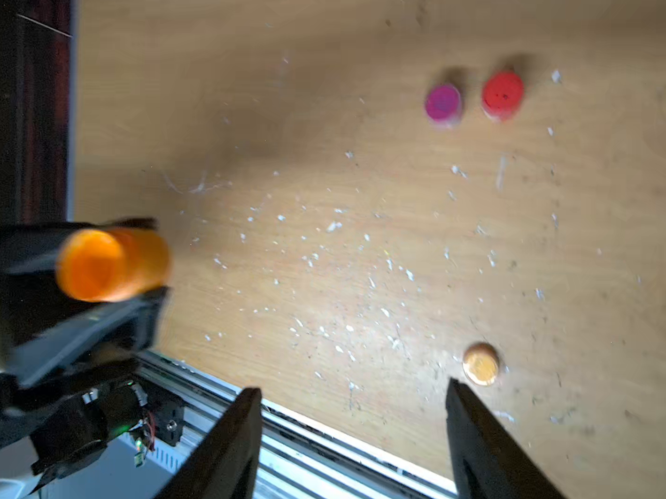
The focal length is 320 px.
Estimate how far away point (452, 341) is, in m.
0.327
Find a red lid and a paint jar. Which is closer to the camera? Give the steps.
Red lid: pixel (505, 89), depth ~ 26.5 cm
Paint jar: pixel (113, 264), depth ~ 14.0 cm
Comparison: 14.0 < 26.5
Closer to the camera: paint jar
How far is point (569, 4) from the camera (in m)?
0.273
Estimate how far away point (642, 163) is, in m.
0.259
